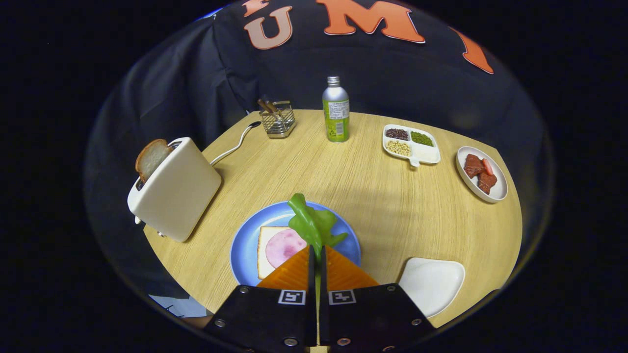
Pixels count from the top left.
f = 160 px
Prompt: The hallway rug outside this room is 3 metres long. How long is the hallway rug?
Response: The hallway rug is 3 metres long.

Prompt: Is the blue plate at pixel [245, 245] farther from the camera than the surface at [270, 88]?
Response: No.

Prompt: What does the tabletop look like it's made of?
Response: Light-coloured wood

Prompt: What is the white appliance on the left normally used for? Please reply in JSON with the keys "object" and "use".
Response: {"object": "toaster", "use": "toasting slices of bread"}

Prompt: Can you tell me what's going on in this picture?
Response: A robot gripper holds a green leaf over a blue plate with a slice of bread and a pink round slice on it, on a table that also has a toaster, a bottle and dishes of food.

